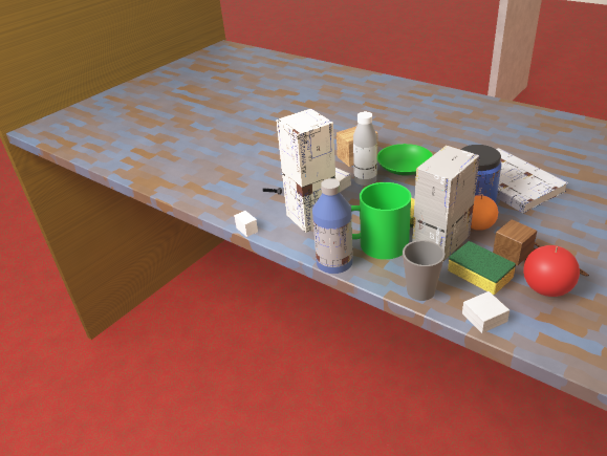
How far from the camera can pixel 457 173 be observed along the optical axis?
0.903 meters

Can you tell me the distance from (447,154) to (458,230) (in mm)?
136

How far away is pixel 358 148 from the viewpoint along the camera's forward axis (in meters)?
1.162

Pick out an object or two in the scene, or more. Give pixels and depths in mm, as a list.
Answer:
- block (515, 241): 946 mm
- box (305, 163): 1003 mm
- cup (423, 275): 875 mm

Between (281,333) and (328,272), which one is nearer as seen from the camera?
(328,272)

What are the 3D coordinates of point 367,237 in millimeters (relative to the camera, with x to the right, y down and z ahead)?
(113, 16, 997)

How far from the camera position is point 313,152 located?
1001 mm

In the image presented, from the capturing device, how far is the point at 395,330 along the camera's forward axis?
192.1cm

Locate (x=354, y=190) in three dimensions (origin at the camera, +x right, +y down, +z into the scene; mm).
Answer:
(108, -80, 1195)

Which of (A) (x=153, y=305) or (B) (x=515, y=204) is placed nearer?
(B) (x=515, y=204)

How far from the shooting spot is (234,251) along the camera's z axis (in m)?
2.339

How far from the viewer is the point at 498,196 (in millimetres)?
1129

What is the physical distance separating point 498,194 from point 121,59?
120.4cm

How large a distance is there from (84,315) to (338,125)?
43.61 inches

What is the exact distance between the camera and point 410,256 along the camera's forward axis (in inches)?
36.14

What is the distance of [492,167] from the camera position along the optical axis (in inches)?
40.89

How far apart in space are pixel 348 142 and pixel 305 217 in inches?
10.04

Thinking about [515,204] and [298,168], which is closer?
[298,168]
